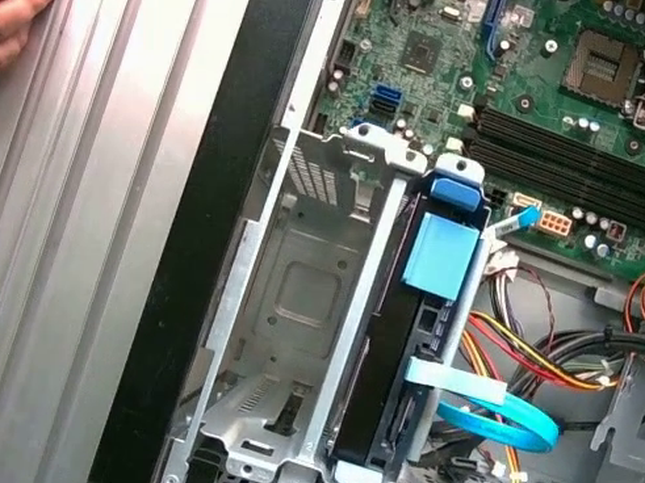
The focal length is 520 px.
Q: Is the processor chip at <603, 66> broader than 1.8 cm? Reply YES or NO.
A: YES.
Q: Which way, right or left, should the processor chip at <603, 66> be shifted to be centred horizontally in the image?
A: Left.
